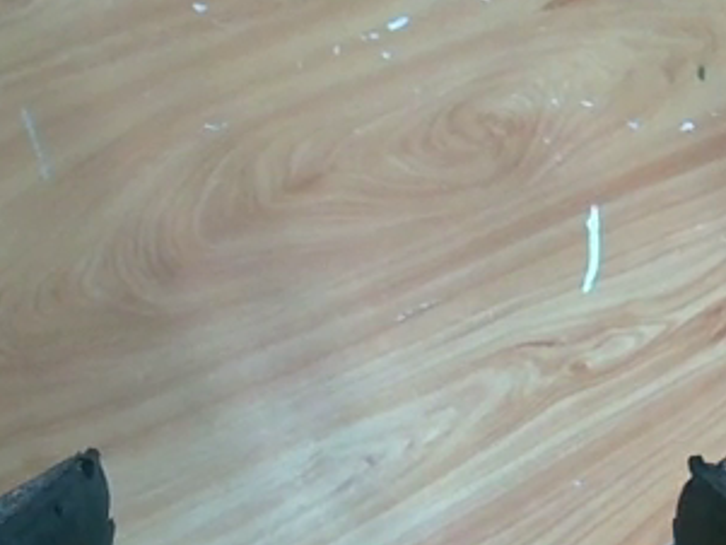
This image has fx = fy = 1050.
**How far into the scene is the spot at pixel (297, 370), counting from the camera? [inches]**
13.1

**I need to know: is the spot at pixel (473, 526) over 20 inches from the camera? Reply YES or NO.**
NO

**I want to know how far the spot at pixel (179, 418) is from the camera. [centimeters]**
31.6

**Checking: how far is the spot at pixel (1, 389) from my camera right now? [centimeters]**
29.9

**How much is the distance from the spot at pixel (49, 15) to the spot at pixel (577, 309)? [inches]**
7.9

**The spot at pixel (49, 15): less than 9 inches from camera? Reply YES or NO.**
NO

